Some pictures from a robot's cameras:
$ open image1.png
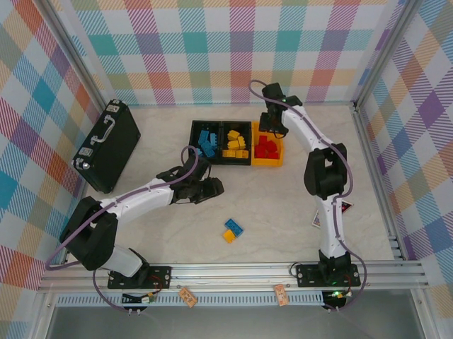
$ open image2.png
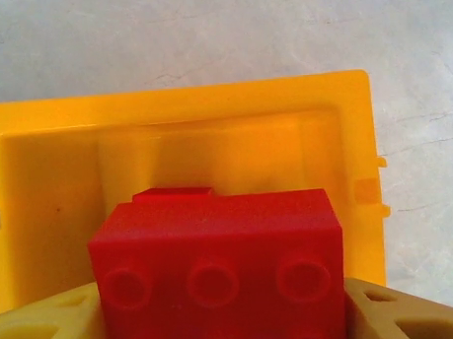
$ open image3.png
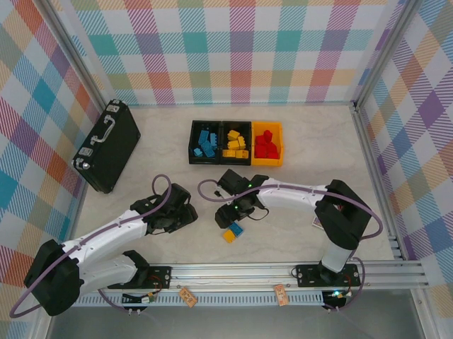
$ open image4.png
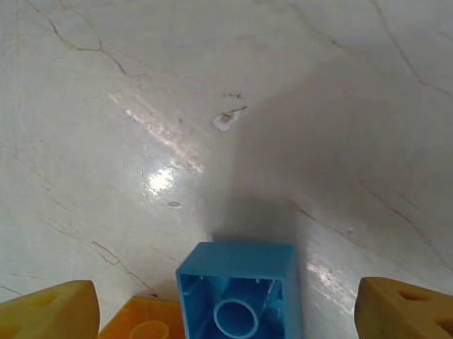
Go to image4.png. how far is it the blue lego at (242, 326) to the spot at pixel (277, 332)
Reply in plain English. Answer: About 11 mm, straight-line.
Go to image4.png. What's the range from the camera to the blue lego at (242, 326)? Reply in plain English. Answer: The depth is 112 mm.
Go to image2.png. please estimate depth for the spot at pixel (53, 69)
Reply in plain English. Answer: Roughly 192 mm.
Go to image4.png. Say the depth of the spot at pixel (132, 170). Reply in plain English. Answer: I'd estimate 134 mm.
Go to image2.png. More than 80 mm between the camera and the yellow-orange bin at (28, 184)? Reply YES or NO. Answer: YES.
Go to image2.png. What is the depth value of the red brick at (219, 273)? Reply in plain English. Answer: Maybe 73 mm.
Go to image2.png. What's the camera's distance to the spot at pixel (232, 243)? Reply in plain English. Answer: 73 mm or so.
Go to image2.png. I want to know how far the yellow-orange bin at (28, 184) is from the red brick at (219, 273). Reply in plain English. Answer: That's roughly 85 mm.
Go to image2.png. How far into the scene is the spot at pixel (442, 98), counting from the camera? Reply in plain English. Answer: The depth is 184 mm.
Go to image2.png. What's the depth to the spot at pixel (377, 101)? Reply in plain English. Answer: Close to 185 mm.
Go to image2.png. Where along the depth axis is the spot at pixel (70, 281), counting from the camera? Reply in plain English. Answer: Depth: 151 mm.
